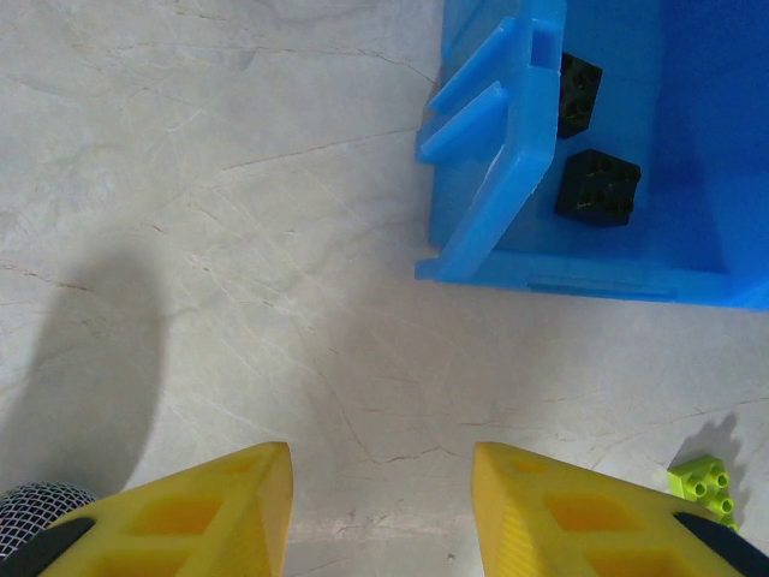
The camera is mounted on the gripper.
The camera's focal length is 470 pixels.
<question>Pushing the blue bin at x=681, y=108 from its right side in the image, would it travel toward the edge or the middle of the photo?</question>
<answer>The middle</answer>
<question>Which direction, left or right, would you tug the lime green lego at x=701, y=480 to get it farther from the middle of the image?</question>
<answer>Right</answer>
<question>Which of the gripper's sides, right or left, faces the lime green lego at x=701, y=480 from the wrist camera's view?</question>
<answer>Right</answer>
